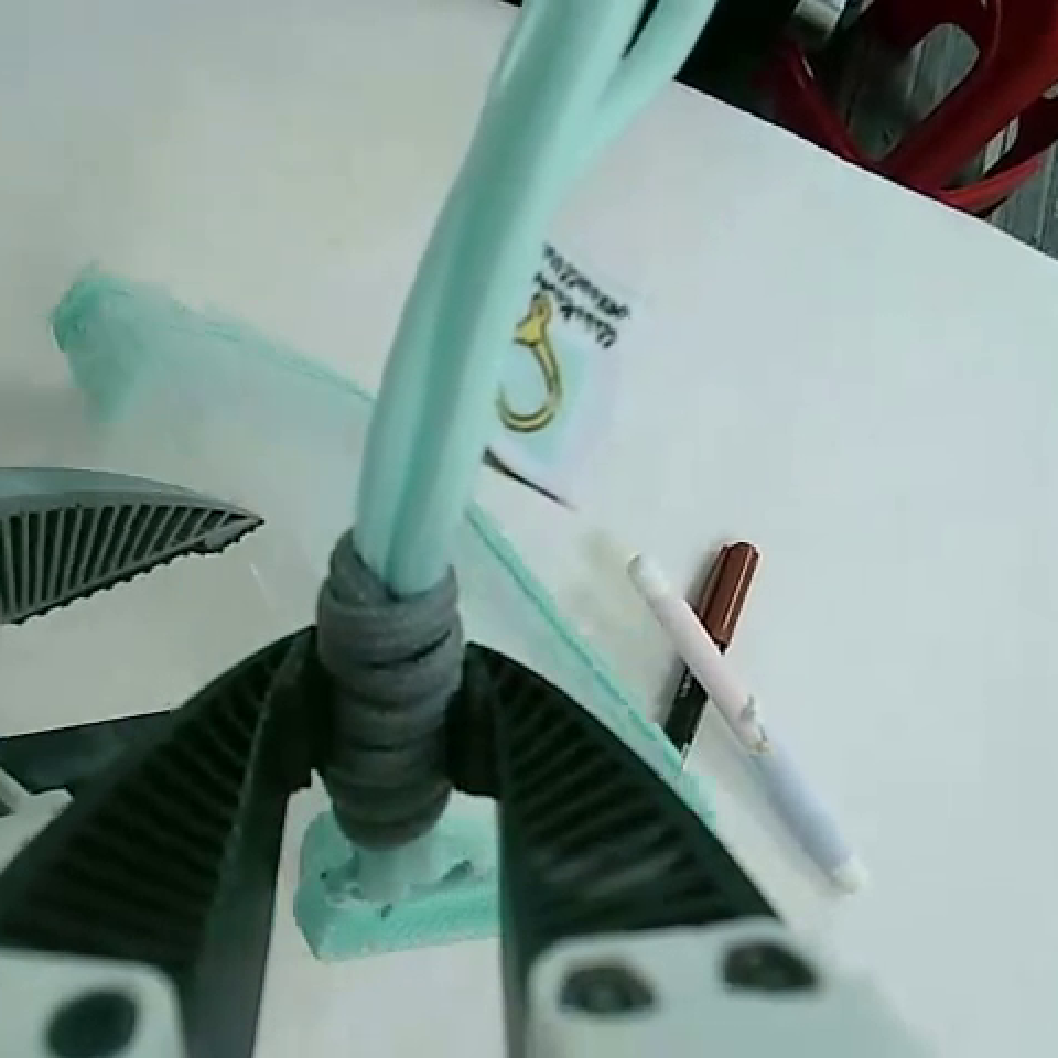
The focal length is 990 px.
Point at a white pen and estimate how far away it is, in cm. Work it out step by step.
Position in the image: (796, 803)
Edge pixels: (637, 557), (853, 889)
Span in pixels = √((853 − 637)² + (889 − 557)²) = 396 px
Actual span ≈ 14.1 cm
Depth = focal length × actual span / span in pixels = 990 × 14.1 / 396 = 35.2 cm
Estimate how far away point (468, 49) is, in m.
0.408
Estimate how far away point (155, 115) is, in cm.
36.8
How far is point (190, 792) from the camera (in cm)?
9.9
